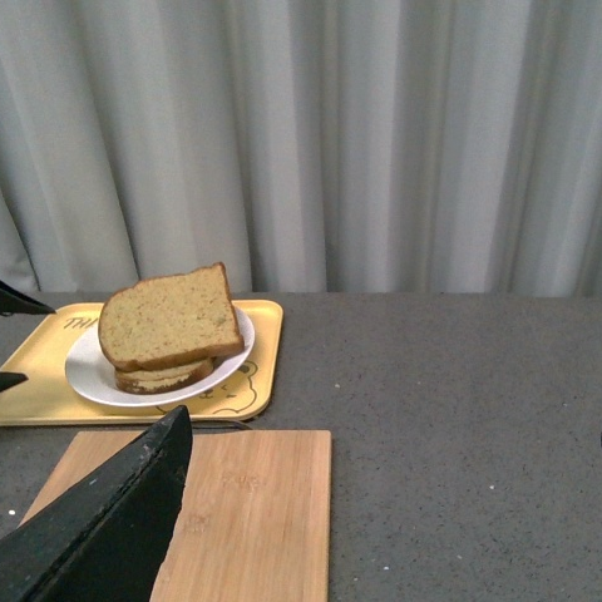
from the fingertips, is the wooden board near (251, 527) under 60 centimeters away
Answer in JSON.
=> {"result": true}
